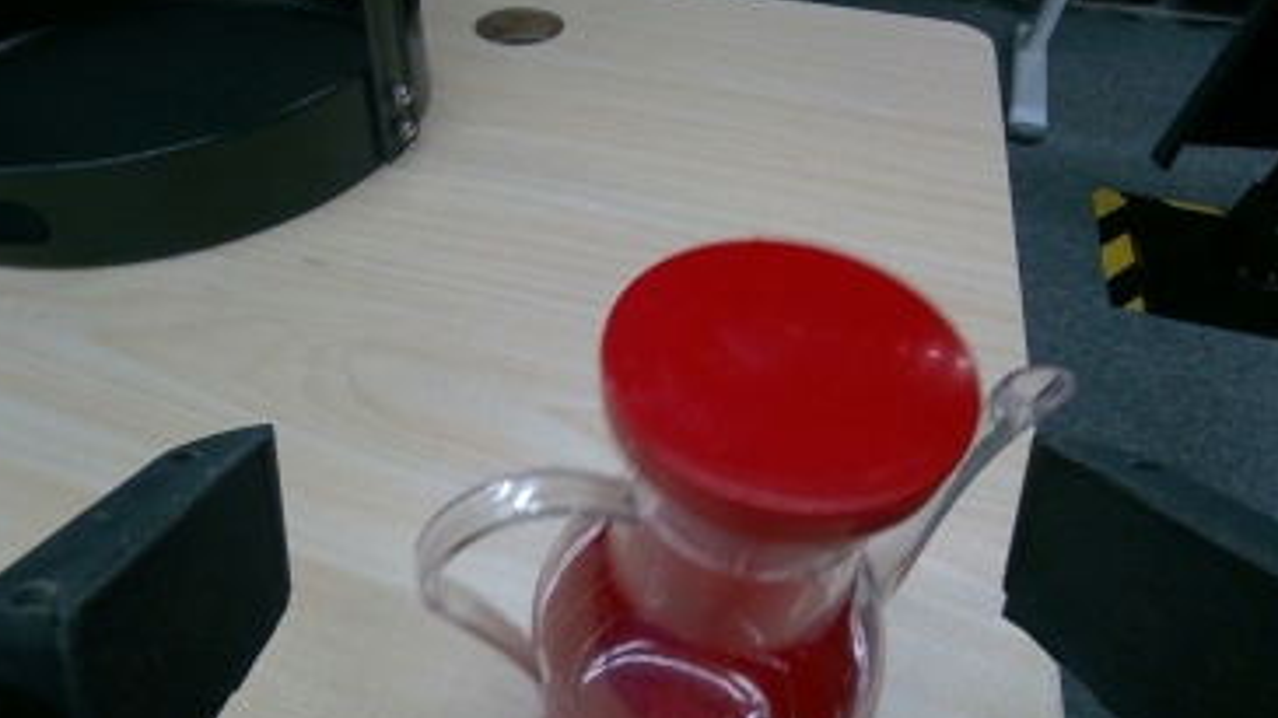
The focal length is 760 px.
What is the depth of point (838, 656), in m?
0.122
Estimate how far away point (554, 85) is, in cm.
37.3
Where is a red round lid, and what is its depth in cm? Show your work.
Location: (793, 394)
Endpoints: (604, 368), (979, 413)
Apparent span = sqrt((979 - 604)^2 + (413 - 368)^2) = 378 px
Physical span: about 4.2 cm
Depth = focal length * physical span / apparent span = 760 * 4.2 / 378 = 8.4 cm
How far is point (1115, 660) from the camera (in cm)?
7.7
